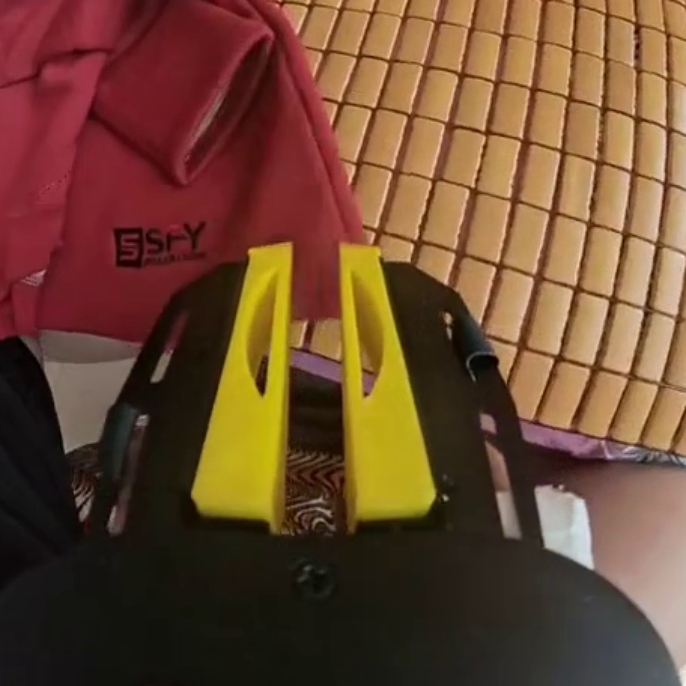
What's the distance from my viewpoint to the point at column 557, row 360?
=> Around 225 mm.
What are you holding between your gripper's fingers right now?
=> Nothing, the fingers are empty.
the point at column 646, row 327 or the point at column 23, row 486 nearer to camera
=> The point at column 646, row 327.
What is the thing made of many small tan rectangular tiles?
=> It looks like a bamboo mat or cushion cover.
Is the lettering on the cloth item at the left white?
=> No, the lettering is black.
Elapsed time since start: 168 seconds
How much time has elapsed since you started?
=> 168 seconds have elapsed since I started.
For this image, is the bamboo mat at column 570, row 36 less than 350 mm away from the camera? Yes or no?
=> Yes.
